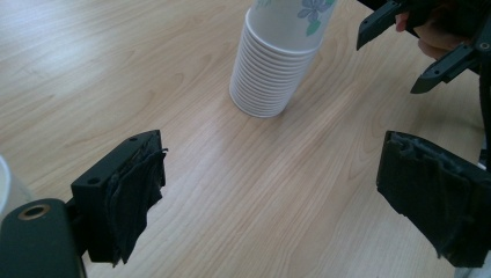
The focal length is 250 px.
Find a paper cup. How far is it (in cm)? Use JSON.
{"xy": [15, 195], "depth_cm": 13.8}
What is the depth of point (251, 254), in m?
0.21
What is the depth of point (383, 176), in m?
0.09
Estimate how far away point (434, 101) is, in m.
0.37
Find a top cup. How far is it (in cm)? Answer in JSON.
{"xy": [288, 22], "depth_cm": 18.9}
